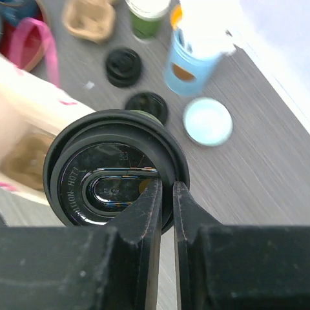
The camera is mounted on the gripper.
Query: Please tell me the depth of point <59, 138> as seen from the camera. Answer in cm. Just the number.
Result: 14.9
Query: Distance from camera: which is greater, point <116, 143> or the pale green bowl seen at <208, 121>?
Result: pale green bowl seen at <208, 121>
